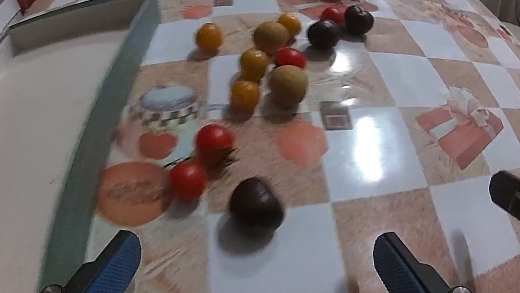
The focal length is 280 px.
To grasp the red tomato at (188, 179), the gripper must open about 1.9 centimetres.
